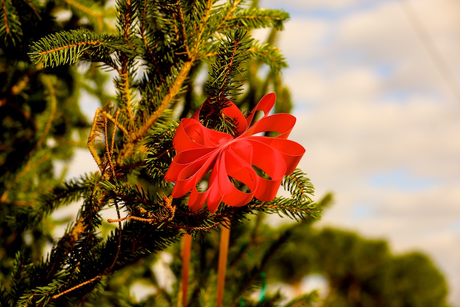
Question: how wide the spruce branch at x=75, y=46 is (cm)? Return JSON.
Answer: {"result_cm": 3.2}

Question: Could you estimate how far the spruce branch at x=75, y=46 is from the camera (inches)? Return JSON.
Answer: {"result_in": 21.0}

